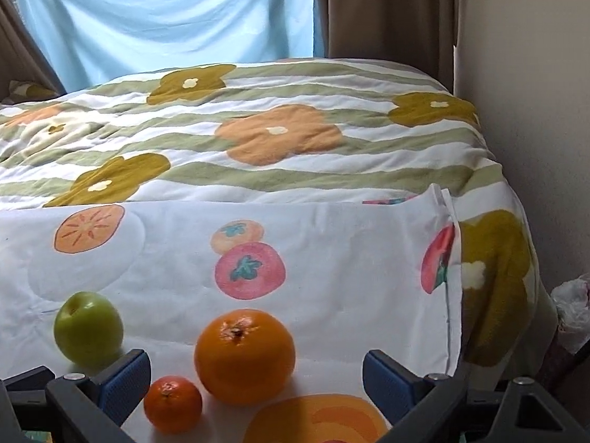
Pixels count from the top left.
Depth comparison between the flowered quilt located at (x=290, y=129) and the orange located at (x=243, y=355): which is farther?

the flowered quilt

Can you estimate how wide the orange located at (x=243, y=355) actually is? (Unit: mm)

61 mm

